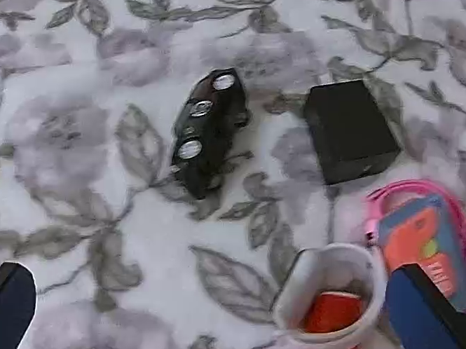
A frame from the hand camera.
object length the toy car near column 207, row 124: 6.9 centimeters.
